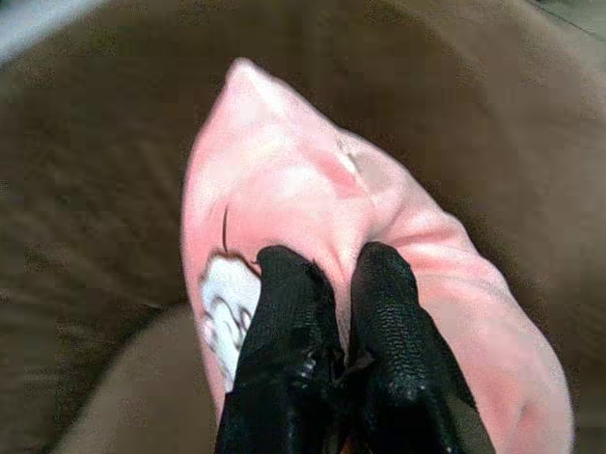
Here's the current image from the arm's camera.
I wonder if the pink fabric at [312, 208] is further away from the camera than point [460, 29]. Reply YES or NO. NO
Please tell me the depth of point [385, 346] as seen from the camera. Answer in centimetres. 6.3 cm
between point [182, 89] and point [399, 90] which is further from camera point [182, 89]
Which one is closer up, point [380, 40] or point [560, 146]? point [560, 146]
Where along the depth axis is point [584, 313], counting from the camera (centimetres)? 23.8 cm
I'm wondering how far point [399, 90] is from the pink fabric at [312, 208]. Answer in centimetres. 22.3 cm
